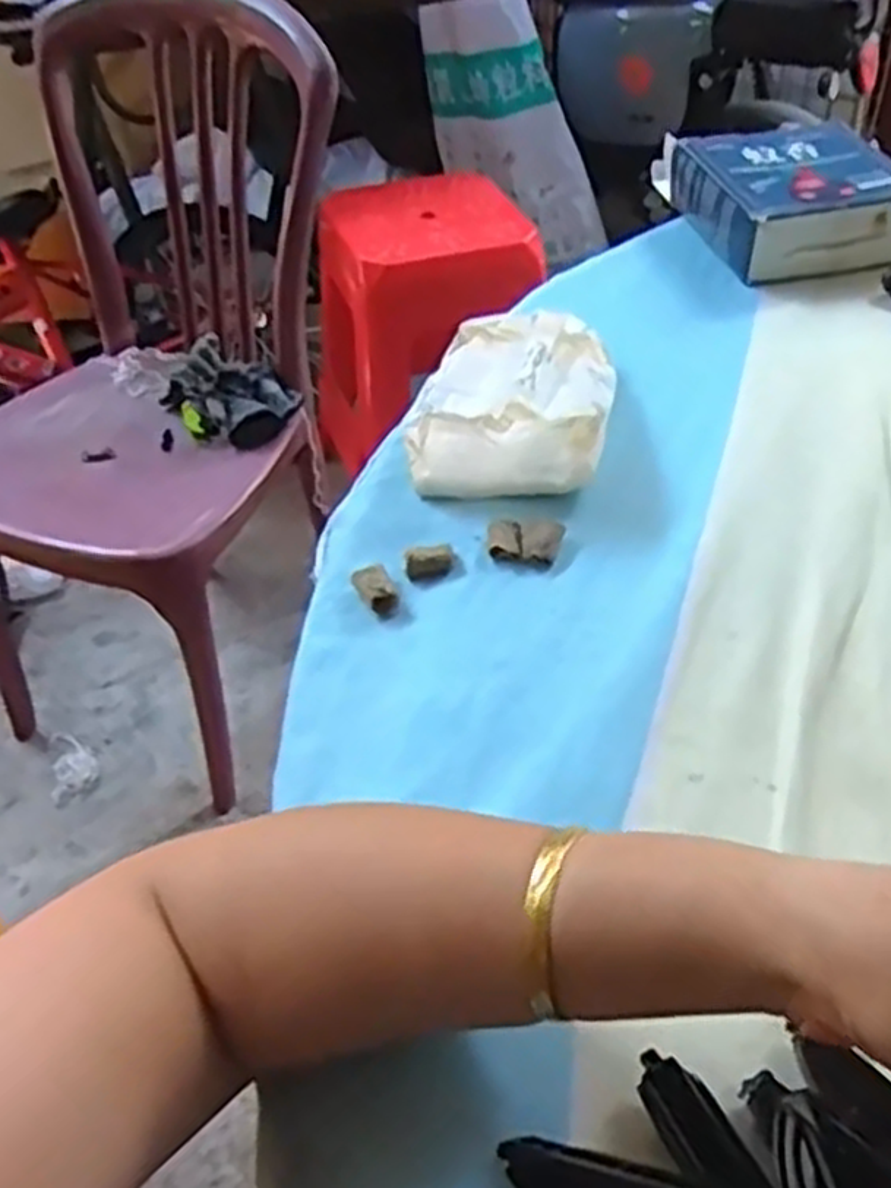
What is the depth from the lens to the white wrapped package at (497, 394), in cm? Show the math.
Edge pixels: (408, 411), (611, 410)
Actual span parallel to the image plane ≈ 11.3 cm
Span in pixels = √((611 - 408)² + (411 - 410)²) = 203 px
Focal length ≈ 1020 px
Depth = focal length × actual span / span in pixels = 1020 × 11.3 / 203 = 56.8 cm
